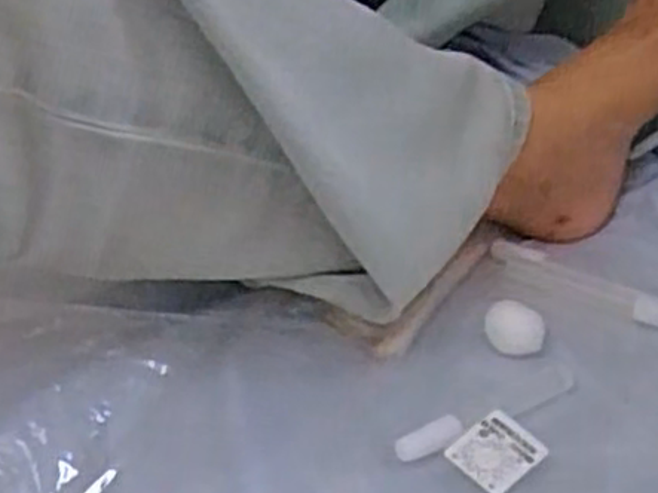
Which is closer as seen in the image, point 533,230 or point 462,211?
point 462,211

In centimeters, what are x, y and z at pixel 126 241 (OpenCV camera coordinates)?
(-8.7, -0.2, 42.3)

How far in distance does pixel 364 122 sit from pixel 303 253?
67 millimetres

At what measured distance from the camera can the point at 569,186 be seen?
0.587m

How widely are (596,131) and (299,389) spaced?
235 mm

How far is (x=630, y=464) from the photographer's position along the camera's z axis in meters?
0.453

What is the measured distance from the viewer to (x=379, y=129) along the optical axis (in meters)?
0.462

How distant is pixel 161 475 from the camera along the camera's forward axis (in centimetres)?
41.7

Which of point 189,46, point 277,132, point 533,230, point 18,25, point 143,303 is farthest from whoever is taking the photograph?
point 533,230

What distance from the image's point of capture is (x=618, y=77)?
0.561 m

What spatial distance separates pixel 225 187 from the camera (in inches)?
16.72

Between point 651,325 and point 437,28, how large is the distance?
24.7 cm

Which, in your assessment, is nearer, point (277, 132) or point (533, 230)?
point (277, 132)

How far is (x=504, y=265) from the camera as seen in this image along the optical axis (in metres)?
0.562

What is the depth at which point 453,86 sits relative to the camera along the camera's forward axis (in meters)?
0.499

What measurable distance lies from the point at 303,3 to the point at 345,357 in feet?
0.557

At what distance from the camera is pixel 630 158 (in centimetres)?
59.6

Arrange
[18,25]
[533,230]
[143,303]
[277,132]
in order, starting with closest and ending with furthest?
[18,25]
[277,132]
[143,303]
[533,230]

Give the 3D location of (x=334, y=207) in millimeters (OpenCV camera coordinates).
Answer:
(3, -18, 456)

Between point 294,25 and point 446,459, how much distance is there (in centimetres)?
19.8

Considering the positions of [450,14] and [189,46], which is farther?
[450,14]

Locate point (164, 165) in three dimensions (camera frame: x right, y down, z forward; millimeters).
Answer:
(-67, -33, 399)

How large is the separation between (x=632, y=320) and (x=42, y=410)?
30.1 cm
